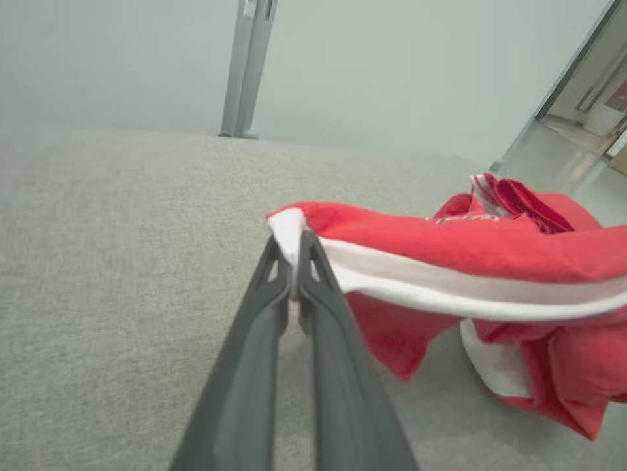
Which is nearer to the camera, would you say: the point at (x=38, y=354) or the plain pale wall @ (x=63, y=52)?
the point at (x=38, y=354)

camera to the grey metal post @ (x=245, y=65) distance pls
618 millimetres

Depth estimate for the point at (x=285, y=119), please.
739 millimetres

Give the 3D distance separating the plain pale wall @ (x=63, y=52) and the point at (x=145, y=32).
138 millimetres

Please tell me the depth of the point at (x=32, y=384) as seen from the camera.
127 millimetres

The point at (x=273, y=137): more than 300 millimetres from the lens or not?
yep

